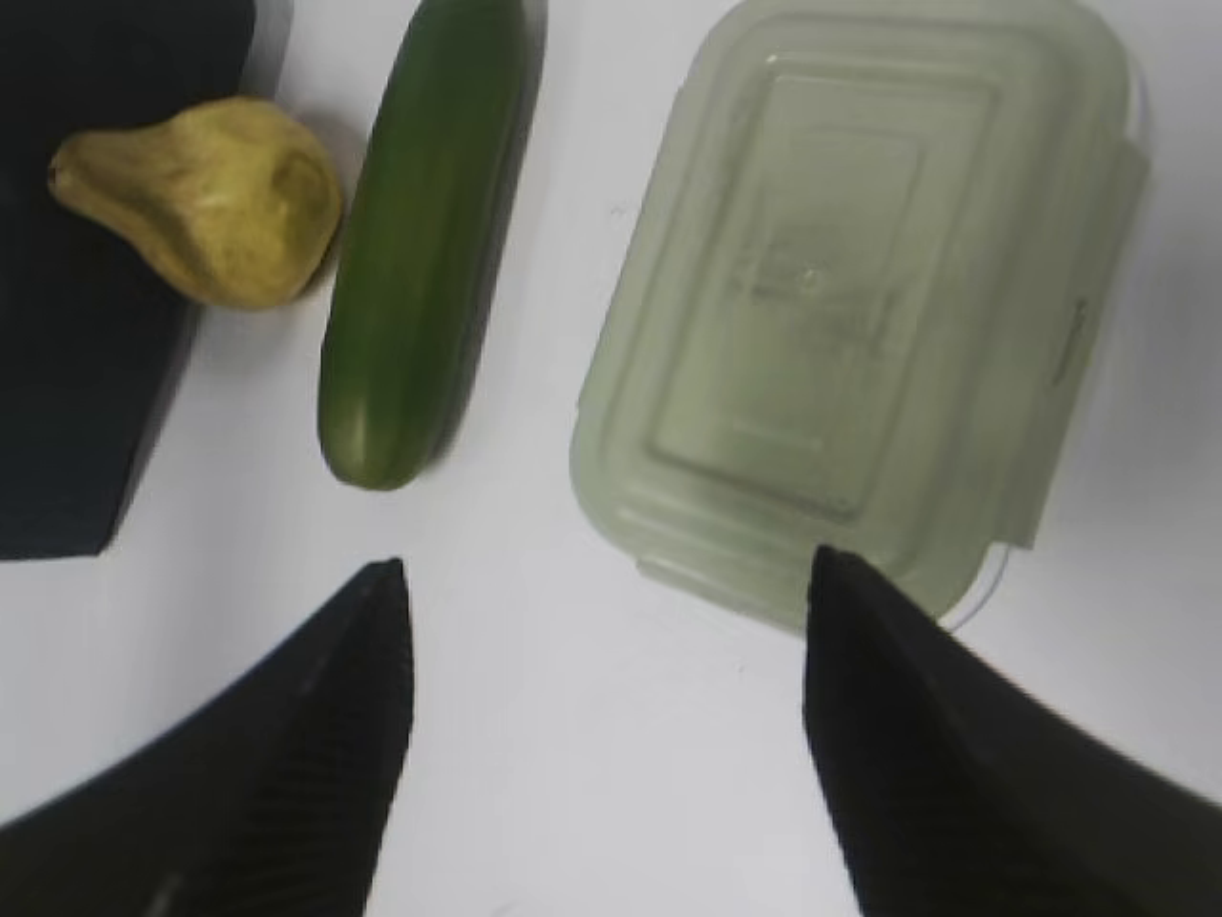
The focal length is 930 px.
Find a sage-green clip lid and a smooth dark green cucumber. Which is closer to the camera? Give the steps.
Sage-green clip lid: pixel (860, 308), depth ~ 20.0 cm
Smooth dark green cucumber: pixel (422, 237), depth ~ 28.8 cm
Compare the depths: 20.0 < 28.8
Answer: sage-green clip lid
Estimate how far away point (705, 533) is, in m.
0.21
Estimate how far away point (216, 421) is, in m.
0.36
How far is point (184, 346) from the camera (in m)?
0.38
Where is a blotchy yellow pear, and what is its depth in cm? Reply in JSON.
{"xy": [201, 201], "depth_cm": 30.1}
